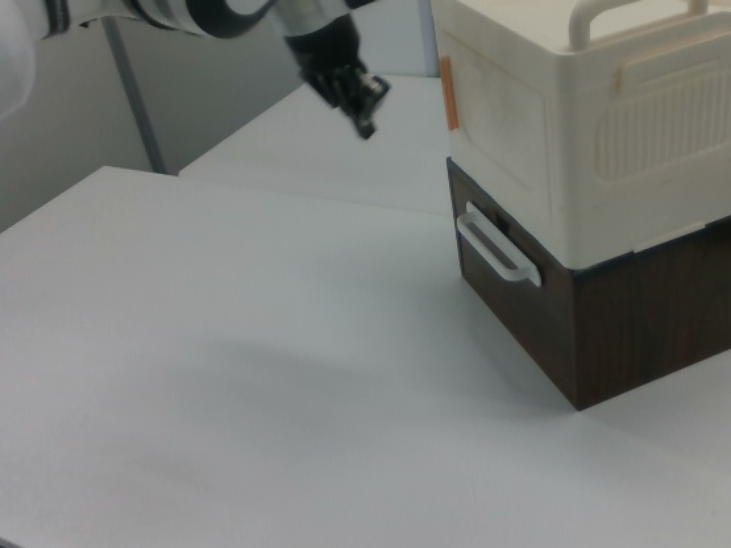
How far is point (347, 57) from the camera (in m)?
0.84
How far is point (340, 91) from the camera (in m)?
0.89
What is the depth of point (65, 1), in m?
0.69
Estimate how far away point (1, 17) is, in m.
0.54
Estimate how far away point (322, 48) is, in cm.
82.3
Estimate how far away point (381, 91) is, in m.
0.87
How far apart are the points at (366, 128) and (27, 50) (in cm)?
43.8
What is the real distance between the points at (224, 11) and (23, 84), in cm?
18.7
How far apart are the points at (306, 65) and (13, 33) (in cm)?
33.8
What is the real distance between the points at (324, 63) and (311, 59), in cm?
1.4
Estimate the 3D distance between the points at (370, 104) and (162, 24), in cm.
23.8
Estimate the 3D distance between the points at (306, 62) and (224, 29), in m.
0.15
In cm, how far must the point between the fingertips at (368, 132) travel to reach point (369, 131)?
2.0
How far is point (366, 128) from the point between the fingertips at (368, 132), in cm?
2.1
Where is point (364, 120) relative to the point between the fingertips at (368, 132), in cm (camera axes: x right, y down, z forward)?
-0.2, -0.9, -3.3
